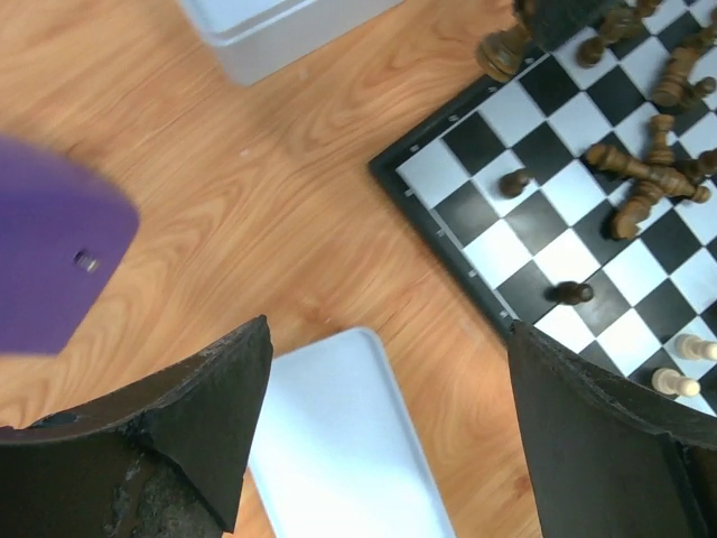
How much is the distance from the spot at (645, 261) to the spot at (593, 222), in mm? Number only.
43
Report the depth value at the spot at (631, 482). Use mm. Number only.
72
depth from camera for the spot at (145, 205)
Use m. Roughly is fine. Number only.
0.32
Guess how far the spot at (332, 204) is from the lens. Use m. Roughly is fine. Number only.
0.32
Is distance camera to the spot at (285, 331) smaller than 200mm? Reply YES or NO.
NO
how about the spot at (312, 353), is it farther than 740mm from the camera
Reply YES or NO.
NO
